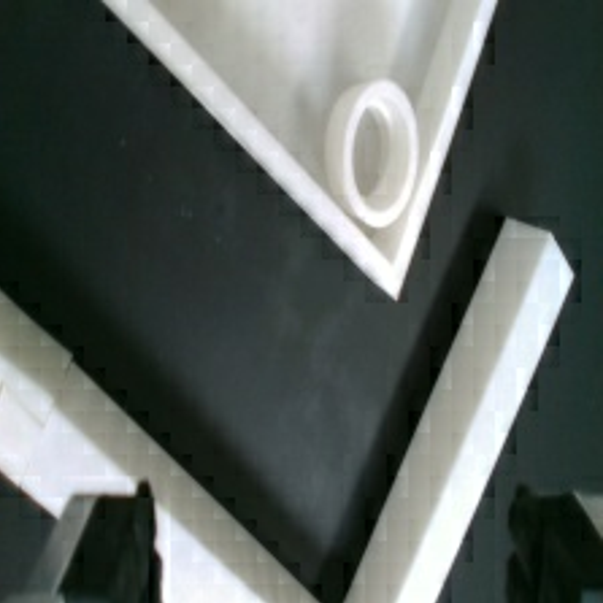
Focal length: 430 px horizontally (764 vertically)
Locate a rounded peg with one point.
Not visible.

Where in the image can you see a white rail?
(498, 379)

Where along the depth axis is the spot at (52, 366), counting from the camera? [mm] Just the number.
161

